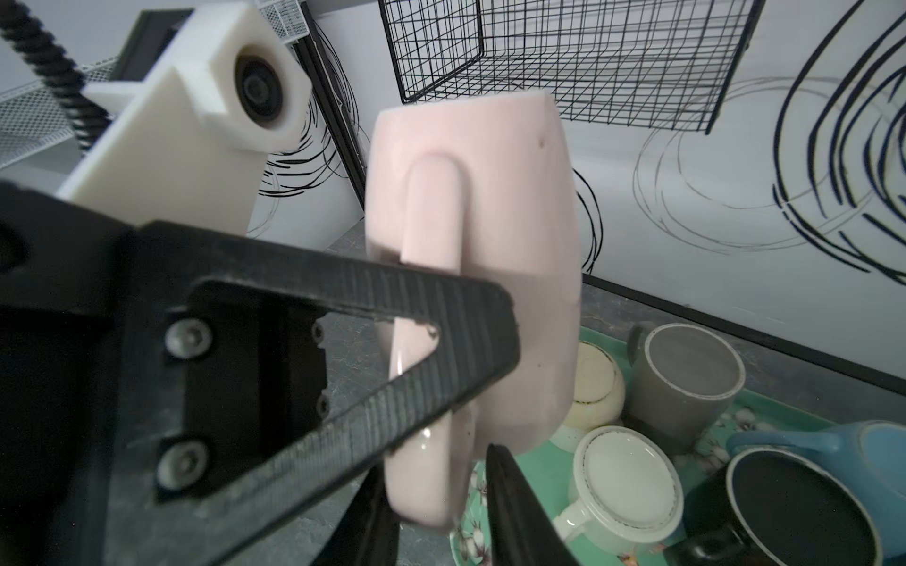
If the handle at <753, 437> were removed, would the number of items to the left of the gripper, from the camera's view, go down?
no
If the handle at <753, 437> must end up exactly halfway across the photo, which way does it travel, right or left?
left
If the camera turned away from the white mug at <624, 510> by mistake, from which edge of the view would the white mug at <624, 510> leave, left or right?
right
